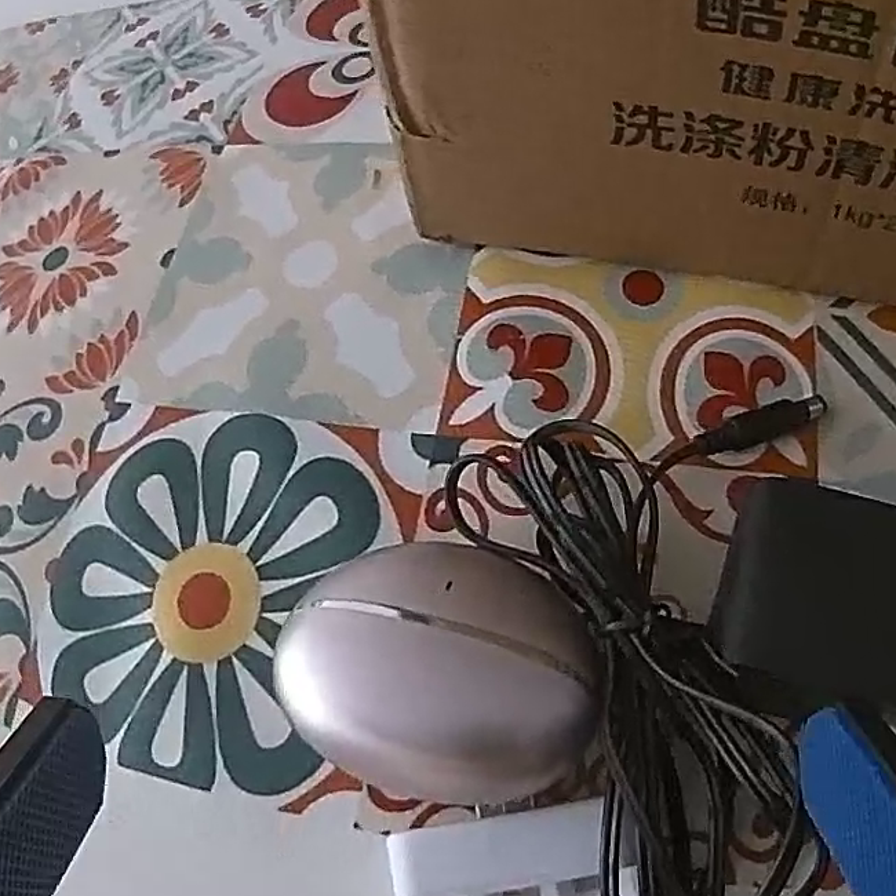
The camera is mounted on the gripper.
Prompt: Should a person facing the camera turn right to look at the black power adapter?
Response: no

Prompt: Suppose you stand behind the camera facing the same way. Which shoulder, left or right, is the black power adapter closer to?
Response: right

